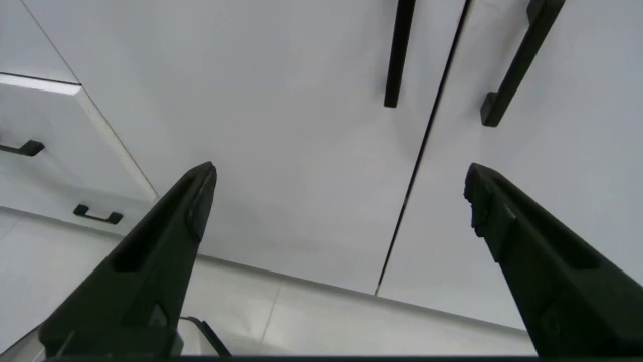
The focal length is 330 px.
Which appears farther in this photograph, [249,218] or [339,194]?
[249,218]

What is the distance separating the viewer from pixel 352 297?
0.73m

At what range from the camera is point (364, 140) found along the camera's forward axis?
0.33 m

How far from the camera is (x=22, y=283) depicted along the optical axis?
783mm

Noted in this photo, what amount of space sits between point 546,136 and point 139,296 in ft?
1.02

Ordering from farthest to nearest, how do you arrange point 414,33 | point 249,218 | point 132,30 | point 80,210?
point 80,210, point 249,218, point 132,30, point 414,33

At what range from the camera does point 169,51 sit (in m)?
0.30

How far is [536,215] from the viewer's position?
0.313ft

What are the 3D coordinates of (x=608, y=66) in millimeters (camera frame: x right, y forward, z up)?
(190, 219, 77)

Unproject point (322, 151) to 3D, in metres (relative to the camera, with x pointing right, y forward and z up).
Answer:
(0.000, 0.355, 0.033)

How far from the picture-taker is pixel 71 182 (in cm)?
58.9

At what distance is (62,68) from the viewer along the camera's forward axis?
36.1 centimetres

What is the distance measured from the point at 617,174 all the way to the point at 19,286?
44.04 inches

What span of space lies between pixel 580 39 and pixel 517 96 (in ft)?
0.17

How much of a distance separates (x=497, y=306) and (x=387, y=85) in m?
0.46

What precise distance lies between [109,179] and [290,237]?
0.31m

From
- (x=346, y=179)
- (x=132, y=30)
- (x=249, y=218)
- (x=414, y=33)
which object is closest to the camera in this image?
(x=414, y=33)

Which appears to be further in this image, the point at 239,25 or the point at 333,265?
the point at 333,265

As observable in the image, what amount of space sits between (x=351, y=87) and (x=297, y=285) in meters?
0.58

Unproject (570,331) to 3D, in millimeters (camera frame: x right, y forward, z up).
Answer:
(56, 74, -33)

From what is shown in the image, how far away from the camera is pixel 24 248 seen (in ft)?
2.74

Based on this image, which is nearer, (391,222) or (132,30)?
(132,30)

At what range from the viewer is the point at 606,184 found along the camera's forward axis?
11.64 inches
